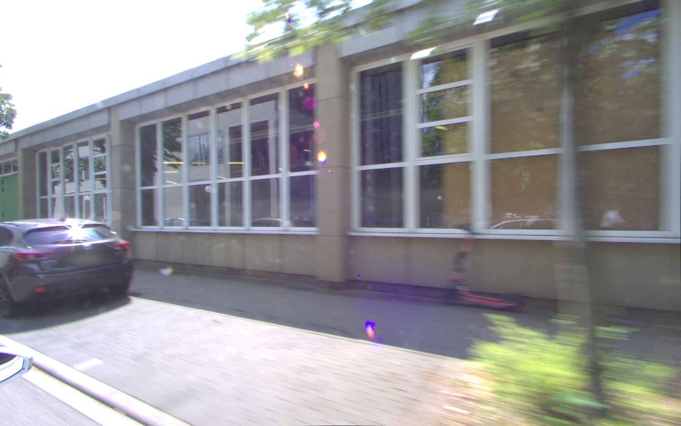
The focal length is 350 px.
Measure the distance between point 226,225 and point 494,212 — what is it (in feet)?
20.3

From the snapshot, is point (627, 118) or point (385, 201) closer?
point (627, 118)

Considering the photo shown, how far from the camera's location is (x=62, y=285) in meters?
5.34

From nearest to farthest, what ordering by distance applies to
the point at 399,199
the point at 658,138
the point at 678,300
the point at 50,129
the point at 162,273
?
the point at 678,300
the point at 658,138
the point at 399,199
the point at 162,273
the point at 50,129

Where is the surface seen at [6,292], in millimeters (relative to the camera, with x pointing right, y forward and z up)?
(-5011, 5225, -1048)

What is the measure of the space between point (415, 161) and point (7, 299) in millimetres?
6793

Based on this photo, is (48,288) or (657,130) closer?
(657,130)

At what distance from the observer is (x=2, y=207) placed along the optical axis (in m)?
17.2

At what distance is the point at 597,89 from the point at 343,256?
16.0 feet

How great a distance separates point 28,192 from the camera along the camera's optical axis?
1445 centimetres

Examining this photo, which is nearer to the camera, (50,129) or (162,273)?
(162,273)

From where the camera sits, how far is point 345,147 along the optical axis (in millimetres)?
6550

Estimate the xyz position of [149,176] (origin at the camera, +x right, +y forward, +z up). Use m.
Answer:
(-6.10, 11.12, 1.32)

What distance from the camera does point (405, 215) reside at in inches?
290

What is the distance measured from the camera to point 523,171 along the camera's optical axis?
5.39 metres

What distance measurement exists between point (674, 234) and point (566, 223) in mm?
1153

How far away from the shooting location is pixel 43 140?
1325cm

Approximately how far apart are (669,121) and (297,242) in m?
6.14

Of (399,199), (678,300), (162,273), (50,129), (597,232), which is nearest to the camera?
(597,232)

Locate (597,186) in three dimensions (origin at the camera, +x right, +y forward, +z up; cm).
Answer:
(155, 211, 19)

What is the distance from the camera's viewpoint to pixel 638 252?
451 centimetres

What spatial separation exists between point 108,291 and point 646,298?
8876 mm

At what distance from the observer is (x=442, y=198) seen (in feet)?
22.9
